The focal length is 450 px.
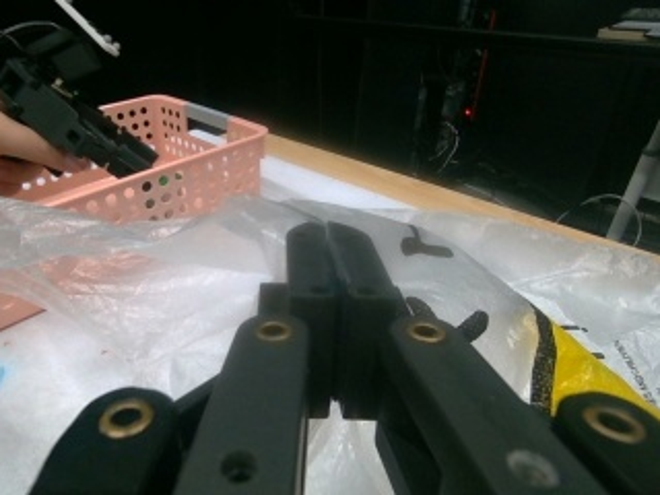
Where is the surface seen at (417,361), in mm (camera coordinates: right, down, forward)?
(12, 16, 66)

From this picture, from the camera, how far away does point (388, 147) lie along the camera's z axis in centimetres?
177.2

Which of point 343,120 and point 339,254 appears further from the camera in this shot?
point 343,120

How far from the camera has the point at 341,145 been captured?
170.0 cm

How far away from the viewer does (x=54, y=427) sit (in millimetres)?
236

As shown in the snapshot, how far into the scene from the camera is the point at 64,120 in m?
0.309

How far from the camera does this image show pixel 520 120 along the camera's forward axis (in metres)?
1.769

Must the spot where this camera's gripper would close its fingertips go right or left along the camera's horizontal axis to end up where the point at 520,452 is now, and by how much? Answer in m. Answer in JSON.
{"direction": "right", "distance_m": 0.023}

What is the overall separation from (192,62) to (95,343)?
0.993 metres

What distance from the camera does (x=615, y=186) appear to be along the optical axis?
1.514 m

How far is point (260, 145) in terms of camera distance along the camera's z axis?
410mm

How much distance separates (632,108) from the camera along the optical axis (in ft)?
4.615

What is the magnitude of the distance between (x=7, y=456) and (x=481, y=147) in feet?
6.594

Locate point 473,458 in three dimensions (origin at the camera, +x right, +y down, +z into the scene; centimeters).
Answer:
(1.5, 2.3, 4.9)

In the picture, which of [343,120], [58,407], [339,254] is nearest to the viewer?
[339,254]

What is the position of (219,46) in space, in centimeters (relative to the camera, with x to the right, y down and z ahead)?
(-29.4, -53.4, 116.3)

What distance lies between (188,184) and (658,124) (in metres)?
1.447

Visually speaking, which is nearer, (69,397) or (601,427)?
(601,427)

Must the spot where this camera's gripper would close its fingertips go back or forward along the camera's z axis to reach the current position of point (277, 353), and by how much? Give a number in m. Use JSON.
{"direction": "back", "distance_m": 0.046}

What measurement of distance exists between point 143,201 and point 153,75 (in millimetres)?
814

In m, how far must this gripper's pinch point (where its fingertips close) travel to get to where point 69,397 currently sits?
0.225

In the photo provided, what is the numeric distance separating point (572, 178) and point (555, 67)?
0.385 m

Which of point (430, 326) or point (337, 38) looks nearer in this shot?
point (430, 326)

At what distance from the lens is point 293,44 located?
4.530ft

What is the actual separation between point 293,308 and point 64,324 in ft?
0.960

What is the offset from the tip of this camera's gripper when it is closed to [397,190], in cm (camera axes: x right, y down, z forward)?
(7.7, -7.1, 41.1)

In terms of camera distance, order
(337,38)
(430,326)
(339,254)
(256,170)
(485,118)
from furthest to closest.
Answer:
(485,118)
(337,38)
(256,170)
(339,254)
(430,326)
